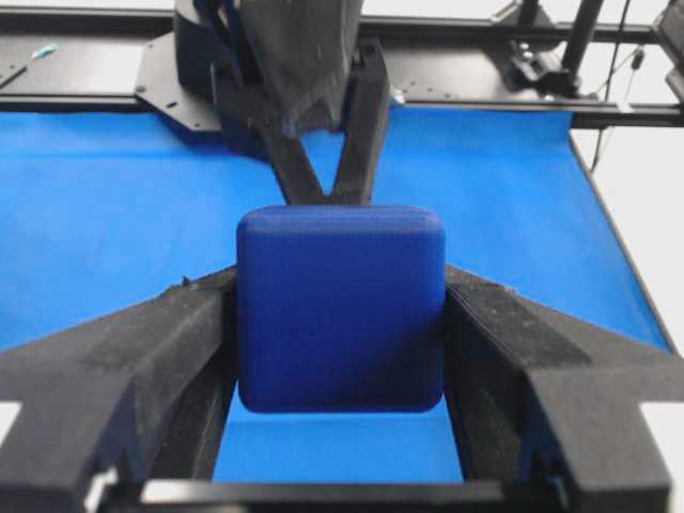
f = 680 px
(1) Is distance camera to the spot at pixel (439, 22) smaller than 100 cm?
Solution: yes
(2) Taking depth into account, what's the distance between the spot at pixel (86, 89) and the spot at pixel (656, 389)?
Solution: The distance from the spot at pixel (86, 89) to the spot at pixel (656, 389) is 67.2 cm.
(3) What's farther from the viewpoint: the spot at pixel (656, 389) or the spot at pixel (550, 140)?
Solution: Of the spot at pixel (656, 389) and the spot at pixel (550, 140), the one farther from the camera is the spot at pixel (550, 140).
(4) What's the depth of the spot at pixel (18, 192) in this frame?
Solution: The spot at pixel (18, 192) is at a depth of 56.2 cm.
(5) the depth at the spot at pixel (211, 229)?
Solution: From the viewpoint of this photo, the spot at pixel (211, 229) is 54.8 cm away.
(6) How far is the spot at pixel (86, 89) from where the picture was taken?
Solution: Along the camera's viewing axis, the spot at pixel (86, 89) is 67.1 cm out.
